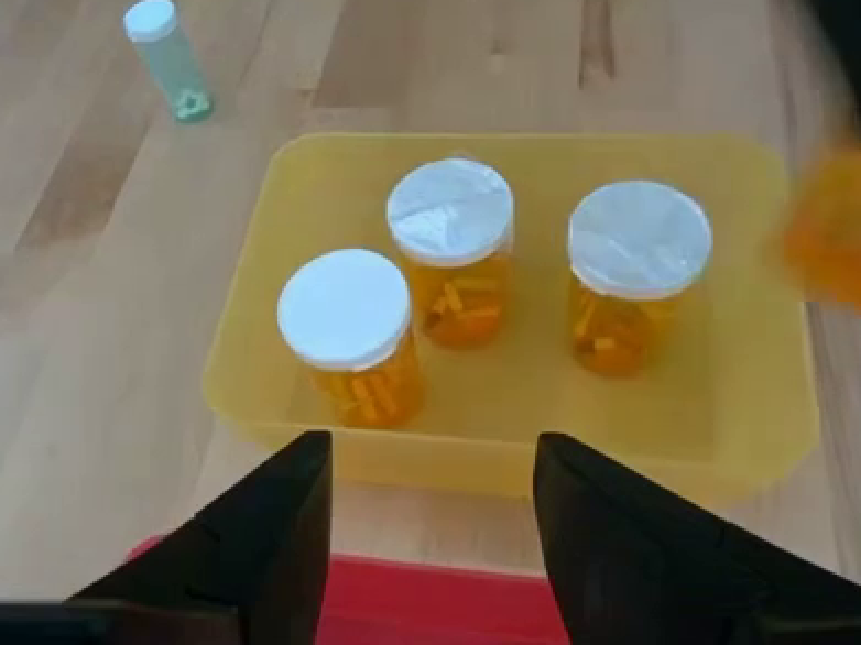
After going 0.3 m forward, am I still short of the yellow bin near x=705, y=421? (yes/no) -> No
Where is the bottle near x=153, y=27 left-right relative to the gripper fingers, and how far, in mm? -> The lateral move that lines the hand up with the bottle near x=153, y=27 is 118 mm left.
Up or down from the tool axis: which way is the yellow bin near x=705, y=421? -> To aim directly at the yellow bin near x=705, y=421, the end effector must shift, in its own frame, down.
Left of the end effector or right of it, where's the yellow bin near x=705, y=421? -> Relative to the gripper, the yellow bin near x=705, y=421 is on the right.
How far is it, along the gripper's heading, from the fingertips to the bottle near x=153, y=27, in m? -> In the gripper's forward direction, the gap from the tips to the bottle near x=153, y=27 measures 0.289 m.
